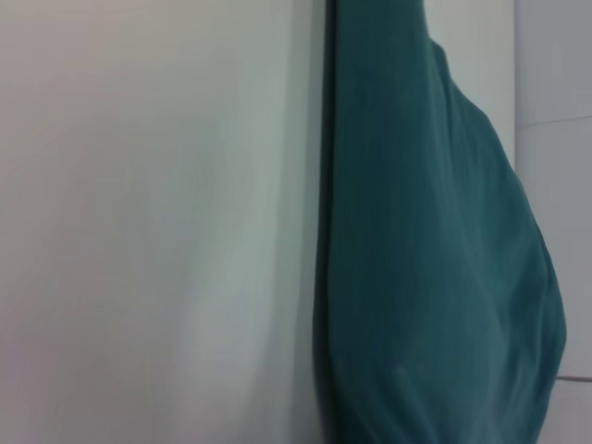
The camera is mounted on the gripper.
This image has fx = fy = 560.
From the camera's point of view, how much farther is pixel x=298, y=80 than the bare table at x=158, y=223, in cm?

6.8

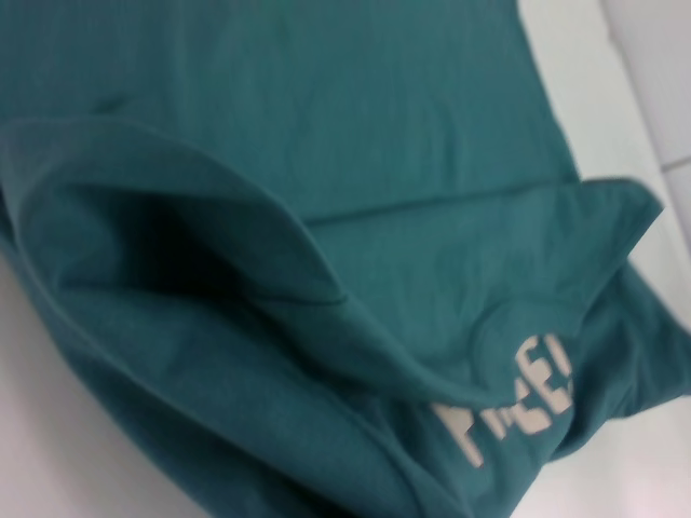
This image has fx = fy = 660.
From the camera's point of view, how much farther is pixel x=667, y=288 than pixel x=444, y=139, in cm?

28.9

